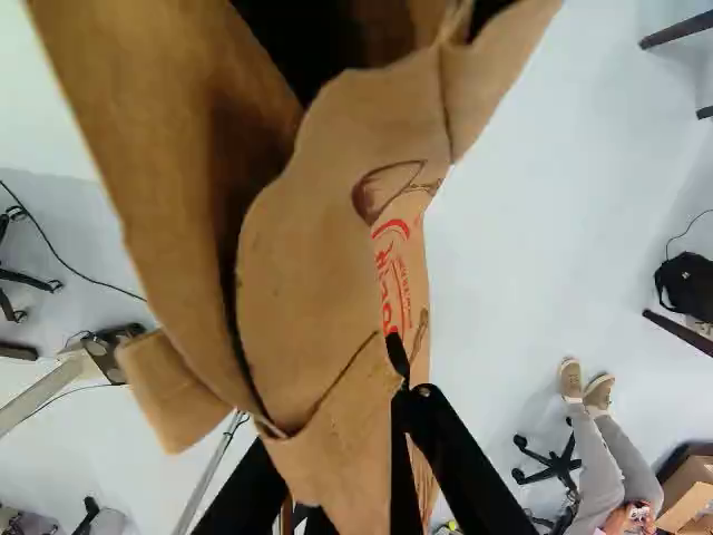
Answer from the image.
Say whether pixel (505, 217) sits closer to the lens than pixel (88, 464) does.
yes
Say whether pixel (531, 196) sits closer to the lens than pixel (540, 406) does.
yes
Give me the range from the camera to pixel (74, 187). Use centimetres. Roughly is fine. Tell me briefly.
Looks like 115 cm.
